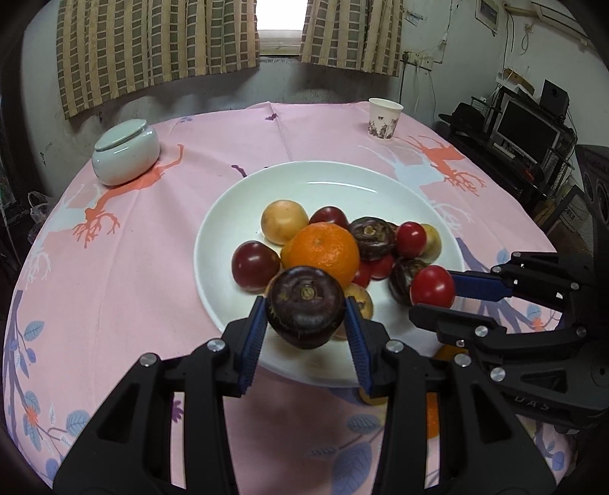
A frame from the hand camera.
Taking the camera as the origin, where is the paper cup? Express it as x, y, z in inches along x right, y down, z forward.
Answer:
(6.3, -9.5, 15.6)
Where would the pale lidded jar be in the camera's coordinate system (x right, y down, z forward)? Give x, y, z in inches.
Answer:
(-11.2, -5.7, 10.8)
